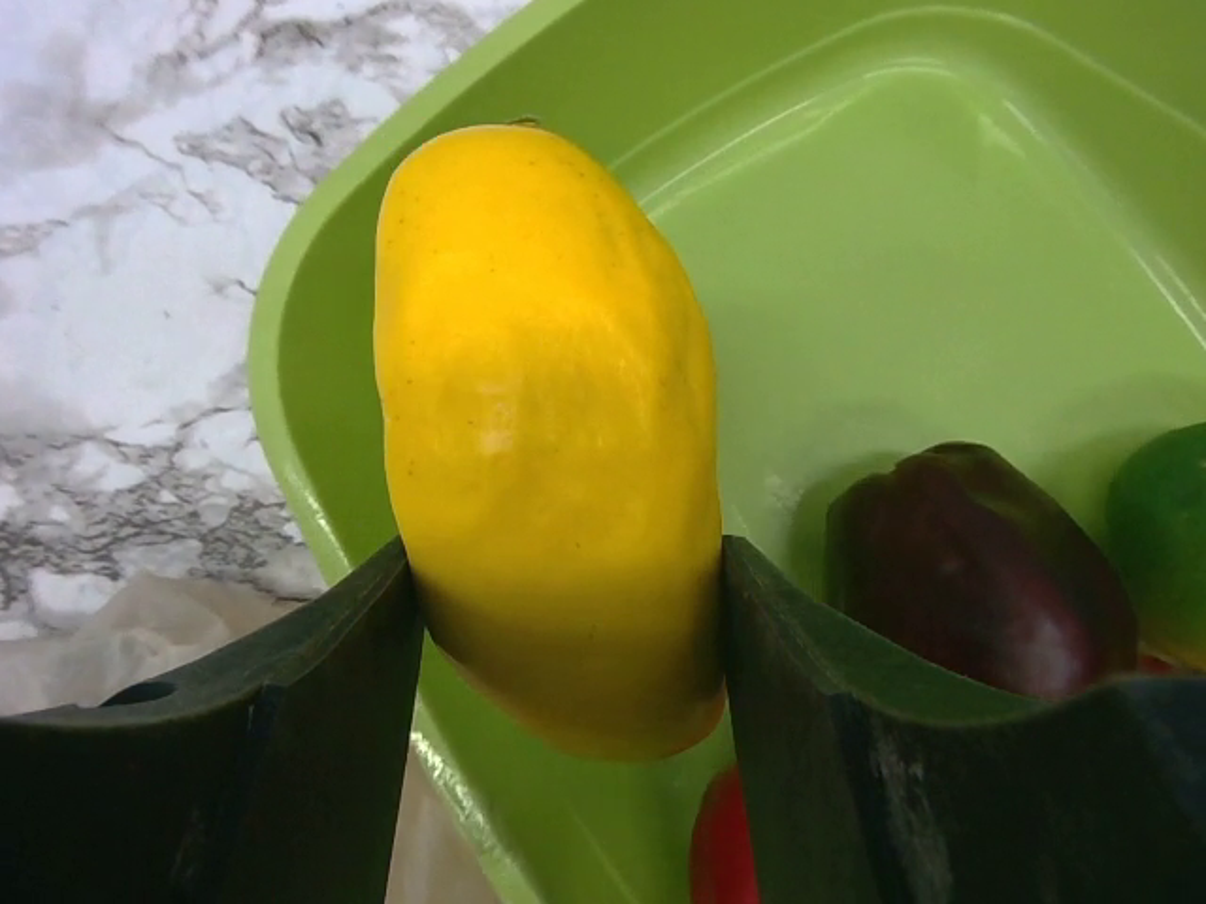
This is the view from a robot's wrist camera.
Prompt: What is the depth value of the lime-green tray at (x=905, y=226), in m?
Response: Approximately 0.246 m.

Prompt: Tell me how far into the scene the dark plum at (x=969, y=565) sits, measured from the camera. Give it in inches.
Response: Approximately 6.9 in.

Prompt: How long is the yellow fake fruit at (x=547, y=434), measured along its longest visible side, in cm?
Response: 11.2 cm.

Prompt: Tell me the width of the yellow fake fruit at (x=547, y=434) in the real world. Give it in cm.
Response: 5.7 cm

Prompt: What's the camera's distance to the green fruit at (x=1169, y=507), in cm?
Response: About 19.3 cm.

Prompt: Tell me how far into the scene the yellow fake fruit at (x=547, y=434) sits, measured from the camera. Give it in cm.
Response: That's 11.2 cm.

